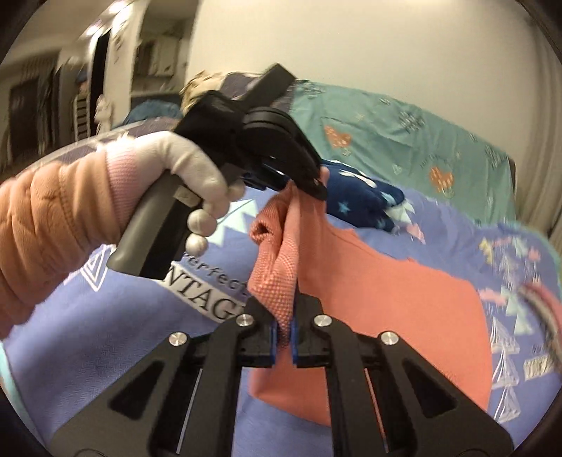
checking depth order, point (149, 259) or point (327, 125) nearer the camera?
Point (149, 259)
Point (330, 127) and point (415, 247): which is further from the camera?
Point (330, 127)
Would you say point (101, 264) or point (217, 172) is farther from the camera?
Point (101, 264)
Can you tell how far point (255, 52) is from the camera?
Approximately 1127 millimeters
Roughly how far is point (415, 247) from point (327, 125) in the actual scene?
Approximately 852 millimeters
